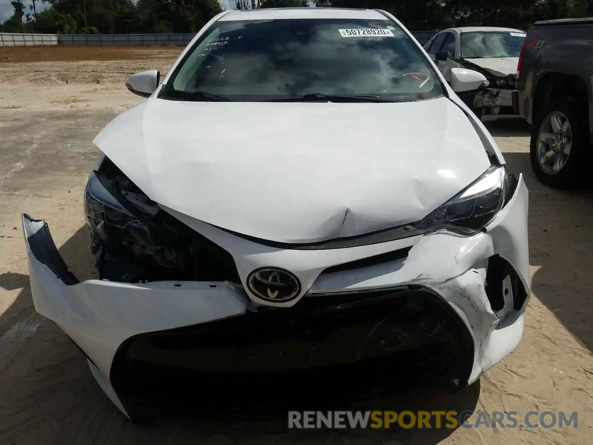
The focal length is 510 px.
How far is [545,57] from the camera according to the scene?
4.59 meters

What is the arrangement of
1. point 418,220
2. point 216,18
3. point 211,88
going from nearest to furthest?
point 418,220 < point 211,88 < point 216,18

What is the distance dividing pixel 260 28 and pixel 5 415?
2.48 meters

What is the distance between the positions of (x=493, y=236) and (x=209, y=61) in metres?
1.98

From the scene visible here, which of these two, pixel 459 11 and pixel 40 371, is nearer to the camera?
pixel 40 371

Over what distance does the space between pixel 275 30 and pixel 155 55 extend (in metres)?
30.4

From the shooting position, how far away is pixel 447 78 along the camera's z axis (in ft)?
12.4

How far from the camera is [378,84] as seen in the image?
9.00ft

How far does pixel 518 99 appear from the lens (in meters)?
5.25

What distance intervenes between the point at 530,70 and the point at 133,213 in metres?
4.47

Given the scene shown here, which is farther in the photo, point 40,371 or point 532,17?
point 532,17

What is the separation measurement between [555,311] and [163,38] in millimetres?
52870

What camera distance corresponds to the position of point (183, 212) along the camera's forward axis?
164 centimetres

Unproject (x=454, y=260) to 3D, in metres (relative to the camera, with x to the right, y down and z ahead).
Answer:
(0.50, 0.12, 1.60)

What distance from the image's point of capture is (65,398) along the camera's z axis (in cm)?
215

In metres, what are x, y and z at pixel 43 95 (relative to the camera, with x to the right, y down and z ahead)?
(-6.09, -3.05, 12.15)

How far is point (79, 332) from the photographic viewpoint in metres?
1.71

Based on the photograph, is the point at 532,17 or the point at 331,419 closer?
the point at 331,419

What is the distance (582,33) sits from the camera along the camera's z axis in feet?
13.6

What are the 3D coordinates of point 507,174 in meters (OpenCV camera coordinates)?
(0.84, -0.19, 2.01)

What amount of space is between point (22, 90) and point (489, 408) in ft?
47.6

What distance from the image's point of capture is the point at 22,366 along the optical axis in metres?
2.36

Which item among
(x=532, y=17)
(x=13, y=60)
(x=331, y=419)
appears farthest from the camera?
(x=532, y=17)
